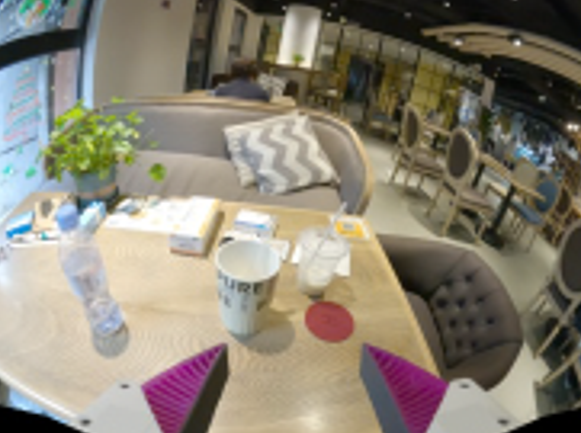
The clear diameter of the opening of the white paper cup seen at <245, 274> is 0.082 m.
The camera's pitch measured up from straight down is 59°.
